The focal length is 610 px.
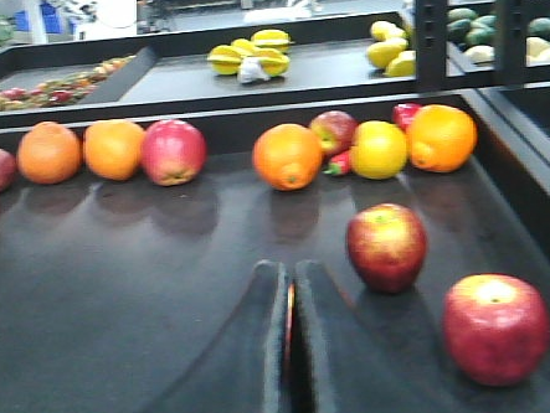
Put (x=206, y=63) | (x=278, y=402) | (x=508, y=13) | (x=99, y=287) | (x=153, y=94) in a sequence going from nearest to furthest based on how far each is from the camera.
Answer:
(x=278, y=402) → (x=99, y=287) → (x=508, y=13) → (x=153, y=94) → (x=206, y=63)

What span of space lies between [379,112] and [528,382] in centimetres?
56.6

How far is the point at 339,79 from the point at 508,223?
719 millimetres

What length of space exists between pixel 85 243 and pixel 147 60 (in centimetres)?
98.8

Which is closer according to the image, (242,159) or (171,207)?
(171,207)

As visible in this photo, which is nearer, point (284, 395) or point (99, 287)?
point (284, 395)

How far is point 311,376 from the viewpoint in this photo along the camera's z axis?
0.083 meters

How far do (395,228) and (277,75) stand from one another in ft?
2.987

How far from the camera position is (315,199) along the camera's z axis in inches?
32.51

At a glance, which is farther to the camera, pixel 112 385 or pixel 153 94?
pixel 153 94

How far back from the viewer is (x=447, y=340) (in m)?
0.481

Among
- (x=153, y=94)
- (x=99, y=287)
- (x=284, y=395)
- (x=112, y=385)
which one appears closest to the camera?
(x=284, y=395)

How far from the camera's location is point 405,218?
1.899ft

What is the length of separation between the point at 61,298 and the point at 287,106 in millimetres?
481

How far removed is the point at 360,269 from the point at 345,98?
55.2 cm

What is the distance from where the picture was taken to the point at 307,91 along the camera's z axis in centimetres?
107.2

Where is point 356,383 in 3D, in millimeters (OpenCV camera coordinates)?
(10, 22, 77)

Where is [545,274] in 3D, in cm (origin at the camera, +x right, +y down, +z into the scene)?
(26.8, 6.7, 60.6)

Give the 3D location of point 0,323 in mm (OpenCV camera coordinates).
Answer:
(-272, 115, 640)

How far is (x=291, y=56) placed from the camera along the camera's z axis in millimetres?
1616

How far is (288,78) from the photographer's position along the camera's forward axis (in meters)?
1.404

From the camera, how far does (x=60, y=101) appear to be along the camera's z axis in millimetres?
1380

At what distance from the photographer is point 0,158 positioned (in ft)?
3.131
